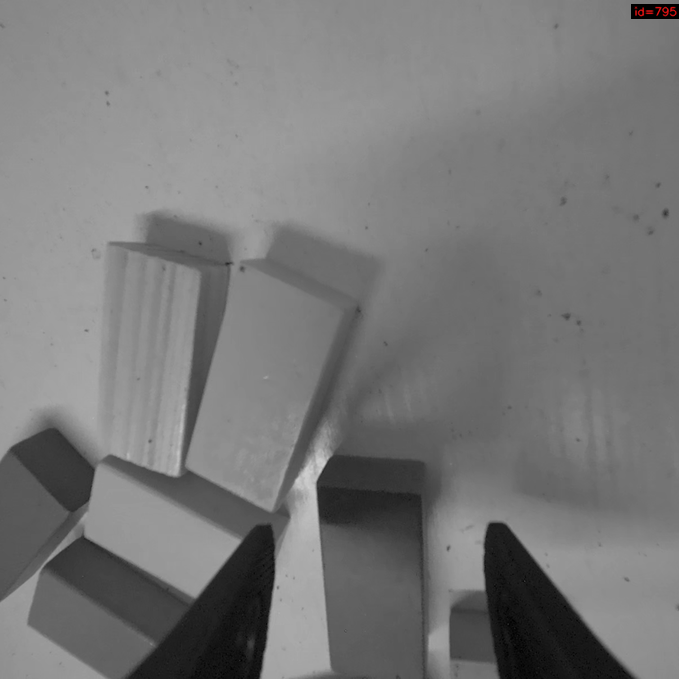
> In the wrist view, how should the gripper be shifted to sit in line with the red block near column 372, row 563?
The end effector points straight at the red block near column 372, row 563 after shifting 0.1 centimeters left and 1.9 centimeters down.
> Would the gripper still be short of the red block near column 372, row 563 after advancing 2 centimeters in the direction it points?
No
